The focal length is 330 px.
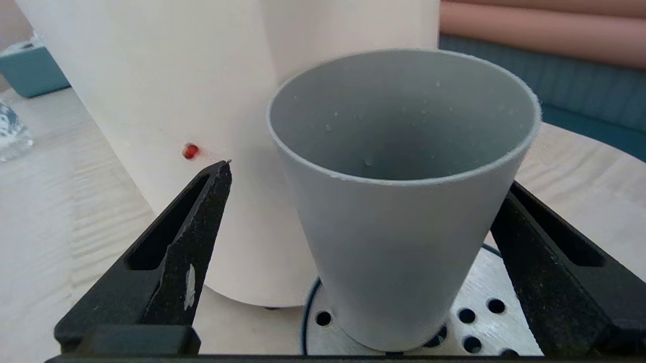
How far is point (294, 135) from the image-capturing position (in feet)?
0.363

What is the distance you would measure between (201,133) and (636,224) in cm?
30.6

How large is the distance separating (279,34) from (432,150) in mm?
73

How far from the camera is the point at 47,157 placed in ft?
1.567

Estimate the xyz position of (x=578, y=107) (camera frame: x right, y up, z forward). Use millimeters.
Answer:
(700, 213, 887)

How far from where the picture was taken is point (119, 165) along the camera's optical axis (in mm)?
426

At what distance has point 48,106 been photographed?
2.185ft

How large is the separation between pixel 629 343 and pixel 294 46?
4.94 inches

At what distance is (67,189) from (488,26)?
1.098m

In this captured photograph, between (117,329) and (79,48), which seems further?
(79,48)

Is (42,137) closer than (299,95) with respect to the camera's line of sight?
No

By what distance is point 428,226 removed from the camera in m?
0.077

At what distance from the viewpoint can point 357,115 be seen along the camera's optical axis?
133 millimetres

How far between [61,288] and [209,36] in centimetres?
27.5

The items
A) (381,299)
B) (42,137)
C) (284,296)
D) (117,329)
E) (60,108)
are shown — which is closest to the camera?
(117,329)

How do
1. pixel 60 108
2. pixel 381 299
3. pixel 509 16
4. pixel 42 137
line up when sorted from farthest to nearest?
pixel 509 16 → pixel 60 108 → pixel 42 137 → pixel 381 299

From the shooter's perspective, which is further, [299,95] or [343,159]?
[343,159]

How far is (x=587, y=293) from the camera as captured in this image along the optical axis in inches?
2.72

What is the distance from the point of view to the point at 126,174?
40.4cm

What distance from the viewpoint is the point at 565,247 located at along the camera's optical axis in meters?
0.086

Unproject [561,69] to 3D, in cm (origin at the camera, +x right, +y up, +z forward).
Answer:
(65.0, 31.5, 88.1)

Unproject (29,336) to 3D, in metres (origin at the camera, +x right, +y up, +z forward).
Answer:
(-0.214, -0.111, 0.244)

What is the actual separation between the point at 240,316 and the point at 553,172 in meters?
0.294
